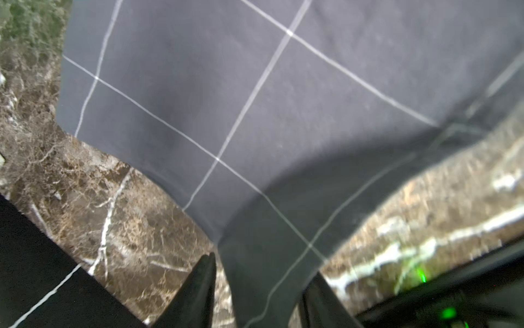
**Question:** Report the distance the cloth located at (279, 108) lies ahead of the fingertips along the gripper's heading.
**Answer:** The cloth located at (279, 108): 0.041 metres.

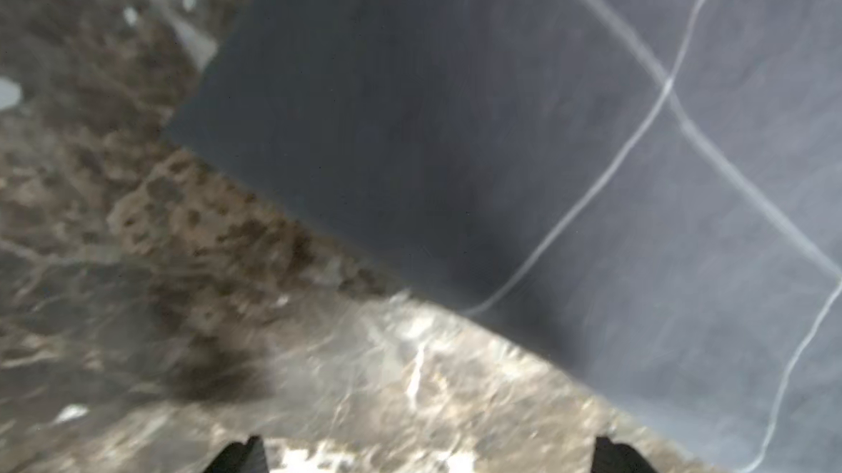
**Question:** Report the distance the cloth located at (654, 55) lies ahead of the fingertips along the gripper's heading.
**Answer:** The cloth located at (654, 55): 0.027 metres.

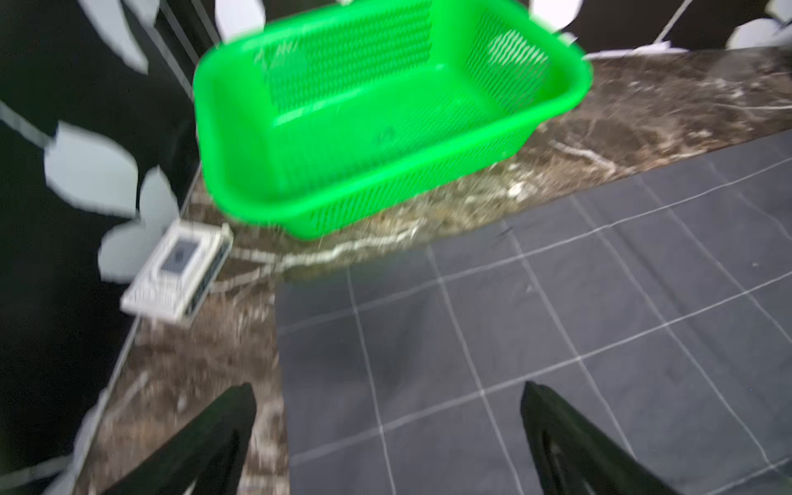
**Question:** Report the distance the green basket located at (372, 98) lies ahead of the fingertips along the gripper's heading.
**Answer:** The green basket located at (372, 98): 0.394 metres.

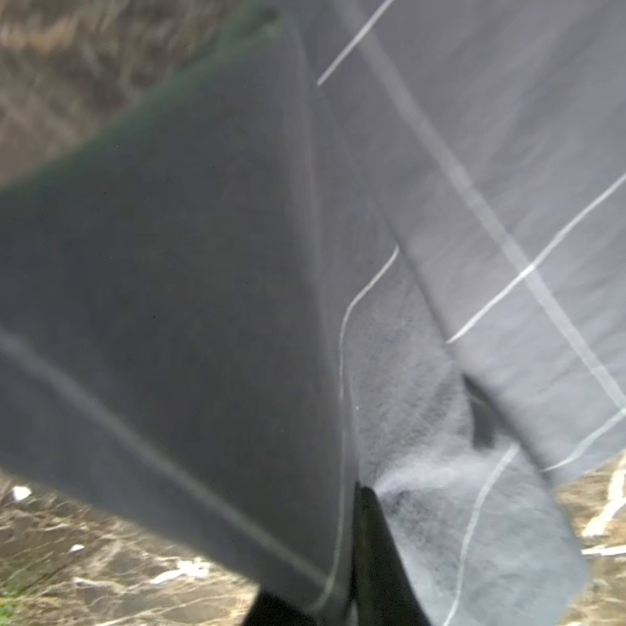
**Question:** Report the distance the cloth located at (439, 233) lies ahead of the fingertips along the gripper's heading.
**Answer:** The cloth located at (439, 233): 0.062 metres.

